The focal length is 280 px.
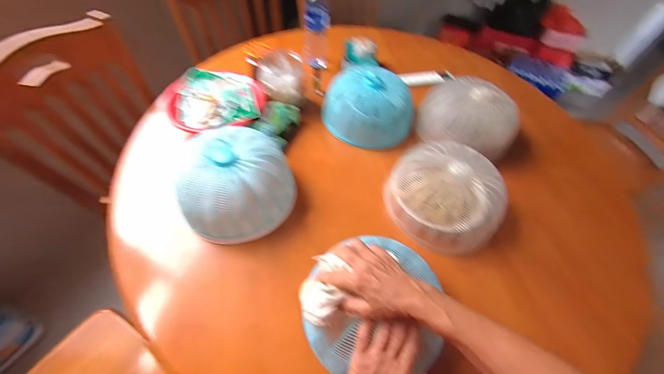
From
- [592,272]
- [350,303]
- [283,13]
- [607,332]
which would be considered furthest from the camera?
[283,13]

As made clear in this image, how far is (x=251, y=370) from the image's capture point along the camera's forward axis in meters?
0.45

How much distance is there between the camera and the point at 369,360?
37.3 cm

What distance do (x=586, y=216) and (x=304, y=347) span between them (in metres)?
0.64

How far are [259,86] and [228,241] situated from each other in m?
0.42

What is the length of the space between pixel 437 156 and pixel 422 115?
0.20 m

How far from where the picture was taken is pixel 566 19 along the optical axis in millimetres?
1770

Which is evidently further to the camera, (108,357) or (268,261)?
(108,357)

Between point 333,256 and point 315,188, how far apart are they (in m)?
0.27

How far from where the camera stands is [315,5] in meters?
0.79

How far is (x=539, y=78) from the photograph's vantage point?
1.77m

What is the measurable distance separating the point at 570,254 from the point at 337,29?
0.97m

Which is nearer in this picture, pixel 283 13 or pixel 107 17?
pixel 107 17

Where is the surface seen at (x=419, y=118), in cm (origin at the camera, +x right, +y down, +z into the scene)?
(22.7, -17.9, 73.8)

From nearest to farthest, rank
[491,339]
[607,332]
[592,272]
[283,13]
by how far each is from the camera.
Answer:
[491,339] → [607,332] → [592,272] → [283,13]

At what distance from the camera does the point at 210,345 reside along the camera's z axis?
0.47 meters

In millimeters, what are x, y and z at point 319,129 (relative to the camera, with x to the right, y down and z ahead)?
(-33, -154, 753)

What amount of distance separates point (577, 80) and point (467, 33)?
805mm

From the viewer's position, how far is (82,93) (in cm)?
77.6

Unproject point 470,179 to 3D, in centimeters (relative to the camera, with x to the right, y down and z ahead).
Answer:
(26.1, -1.4, 53.1)

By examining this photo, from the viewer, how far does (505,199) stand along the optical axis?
21.64 inches

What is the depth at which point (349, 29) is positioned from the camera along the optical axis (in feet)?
3.45

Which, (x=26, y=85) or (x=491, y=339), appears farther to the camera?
(x=26, y=85)
